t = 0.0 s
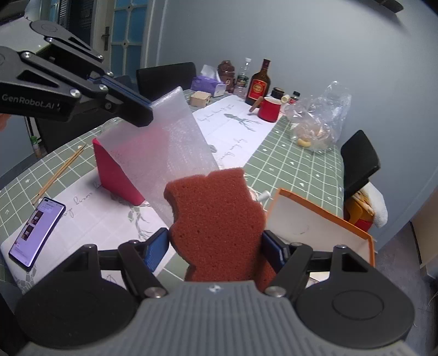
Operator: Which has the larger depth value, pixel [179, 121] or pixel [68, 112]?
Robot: Pixel [179, 121].
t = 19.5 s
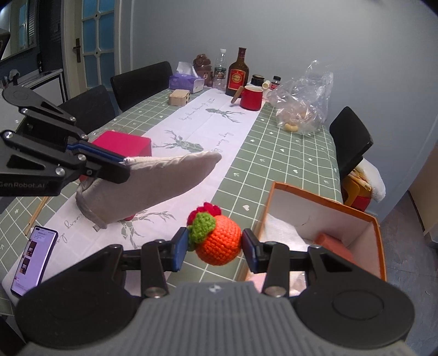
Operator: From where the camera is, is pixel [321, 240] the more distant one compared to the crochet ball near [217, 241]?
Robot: Yes.
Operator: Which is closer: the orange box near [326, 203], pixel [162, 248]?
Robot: Pixel [162, 248].
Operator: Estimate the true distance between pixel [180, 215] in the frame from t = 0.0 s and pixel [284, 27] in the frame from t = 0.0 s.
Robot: 1121 millimetres.
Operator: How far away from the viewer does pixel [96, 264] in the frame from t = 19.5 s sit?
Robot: 73 millimetres.
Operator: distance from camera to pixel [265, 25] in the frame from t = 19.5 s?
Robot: 775 millimetres.
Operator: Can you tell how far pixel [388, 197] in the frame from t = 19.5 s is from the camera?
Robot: 1111 millimetres.
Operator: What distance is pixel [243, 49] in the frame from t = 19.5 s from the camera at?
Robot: 773 millimetres.
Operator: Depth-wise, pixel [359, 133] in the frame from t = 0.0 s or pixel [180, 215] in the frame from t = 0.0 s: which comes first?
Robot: Pixel [180, 215] in the frame from t = 0.0 s.
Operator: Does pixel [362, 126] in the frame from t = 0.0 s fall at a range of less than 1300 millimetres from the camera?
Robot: Yes.
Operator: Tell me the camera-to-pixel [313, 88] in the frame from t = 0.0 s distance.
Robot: 909 millimetres.
